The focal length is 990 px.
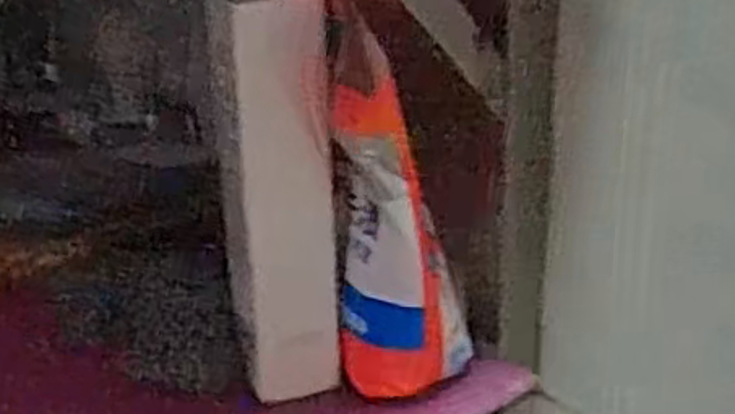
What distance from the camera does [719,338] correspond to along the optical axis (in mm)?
467

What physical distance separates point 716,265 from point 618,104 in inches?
3.44

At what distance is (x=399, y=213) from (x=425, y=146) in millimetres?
43

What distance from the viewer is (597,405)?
1.737 ft

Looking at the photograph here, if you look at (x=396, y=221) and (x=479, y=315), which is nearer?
(x=396, y=221)

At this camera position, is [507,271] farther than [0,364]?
No

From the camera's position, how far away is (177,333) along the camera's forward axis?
724 millimetres

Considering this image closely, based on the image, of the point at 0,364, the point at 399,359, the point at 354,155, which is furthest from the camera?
the point at 0,364

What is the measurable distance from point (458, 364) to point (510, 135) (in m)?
0.116

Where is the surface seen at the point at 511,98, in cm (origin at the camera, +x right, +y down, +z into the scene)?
(7.0, -5.2, 47.9)

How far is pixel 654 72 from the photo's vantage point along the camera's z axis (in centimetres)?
45.2

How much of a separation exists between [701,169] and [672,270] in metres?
0.054

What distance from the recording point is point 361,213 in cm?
46.2

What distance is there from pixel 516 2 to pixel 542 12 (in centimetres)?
2.1

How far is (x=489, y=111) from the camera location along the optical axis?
47.4cm

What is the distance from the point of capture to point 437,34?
1.451ft

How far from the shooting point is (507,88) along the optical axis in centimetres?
47.5

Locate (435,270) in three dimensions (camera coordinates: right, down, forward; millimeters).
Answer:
(32, 29, 461)

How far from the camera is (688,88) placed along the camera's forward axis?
443 millimetres

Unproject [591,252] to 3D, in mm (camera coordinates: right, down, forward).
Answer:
(115, 23, 511)

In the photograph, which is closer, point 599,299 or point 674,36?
point 674,36

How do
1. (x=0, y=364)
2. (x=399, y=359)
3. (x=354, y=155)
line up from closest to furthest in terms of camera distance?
(x=354, y=155) < (x=399, y=359) < (x=0, y=364)

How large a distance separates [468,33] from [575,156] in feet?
0.307
